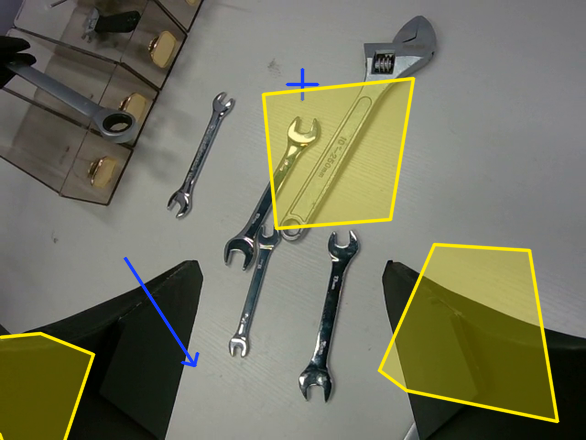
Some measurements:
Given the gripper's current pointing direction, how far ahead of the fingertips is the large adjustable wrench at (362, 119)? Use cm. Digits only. 21.5
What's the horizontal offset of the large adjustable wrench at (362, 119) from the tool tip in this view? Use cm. 6.8 to the right
